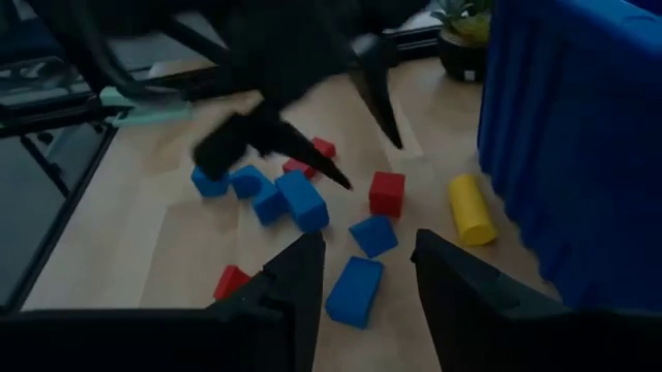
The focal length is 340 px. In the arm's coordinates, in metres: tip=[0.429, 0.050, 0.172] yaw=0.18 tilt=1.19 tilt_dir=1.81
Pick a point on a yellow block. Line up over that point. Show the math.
Yellow block: pixel (477, 230)
Going straight down, the gripper lands: below the picture
Gap right in the picture ≈ 0.093 m
Gap up in the picture ≈ 0.117 m
Picture right, in the arm's axes = (cos(yaw), sin(yaw)) = (cos(0.18), sin(0.18)) = (0.984, 0.179)
Picture up, in the arm's axes = (-sin(yaw), cos(yaw)) = (-0.179, 0.984)
Move = gap right × picture right + gap up × picture up = 0.093 × (0.984, 0.179) + 0.117 × (-0.179, 0.984) = (0.071, 0.132) m
Goal = tip + move = (0.429, 0.050) + (0.071, 0.132) = (0.500, 0.182) m
Length of the move = √(0.071² + 0.132²) = 0.150 m
Lined up before the move (within 0.02 m)? 0.150 ≥ 0.02, so no
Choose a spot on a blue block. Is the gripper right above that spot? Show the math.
Blue block: pixel (350, 299)
Going straight down, the gripper lands: below the picture
Gap right in the picture ≈ -0.019 m
Gap up in the picture ≈ 0.064 m
Picture right, in the arm's axes = (cos(yaw), sin(yaw)) = (cos(0.18), sin(0.18)) = (0.984, 0.179)
Picture up, in the arm's axes = (-sin(yaw), cos(yaw)) = (-0.179, 0.984)
Move = gap right × picture right + gap up × picture up = -0.019 × (0.984, 0.179) + 0.064 × (-0.179, 0.984) = (-0.030, 0.060) m
Goal = tip + move = (0.429, 0.050) + (-0.030, 0.060) = (0.399, 0.110) m
Length of the move = √((-0.030)² + 0.060²) = 0.067 m
Lined up (within 0.02 m)? 0.067 ≥ 0.02, so no
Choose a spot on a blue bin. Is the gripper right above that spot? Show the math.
Blue bin: pixel (571, 128)
Going straight down, the gripper lands: below the picture
Gap right in the picture ≈ 0.127 m
Gap up in the picture ≈ 0.103 m
Picture right, in the arm's axes = (cos(yaw), sin(yaw)) = (cos(0.18), sin(0.18)) = (0.984, 0.179)
Picture up, in the arm's axes = (-sin(yaw), cos(yaw)) = (-0.179, 0.984)
Move = gap right × picture right + gap up × picture up = 0.127 × (0.984, 0.179) + 0.103 × (-0.179, 0.984) = (0.107, 0.124) m
Goal = tip + move = (0.429, 0.050) + (0.107, 0.124) = (0.536, 0.174) m
Length of the move = √(0.107² + 0.124²) = 0.164 m
Lined up (within 0.02 m)? 0.164 ≥ 0.02, so no
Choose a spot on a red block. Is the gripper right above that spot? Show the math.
Red block: pixel (387, 187)
Going straight down, the gripper lands: below the picture
Gap right in the picture ≈ 0.023 m
Gap up in the picture ≈ 0.169 m
Picture right, in the arm's axes = (cos(yaw), sin(yaw)) = (cos(0.18), sin(0.18)) = (0.984, 0.179)
Picture up, in the arm's axes = (-sin(yaw), cos(yaw)) = (-0.179, 0.984)
Move = gap right × picture right + gap up × picture up = 0.023 × (0.984, 0.179) + 0.169 × (-0.179, 0.984) = (-0.008, 0.170) m
Goal = tip + move = (0.429, 0.050) + (-0.008, 0.170) = (0.421, 0.220) m
Length of the move = √((-0.008)² + 0.170²) = 0.170 m
Lined up (within 0.02 m)? 0.170 ≥ 0.02, so no
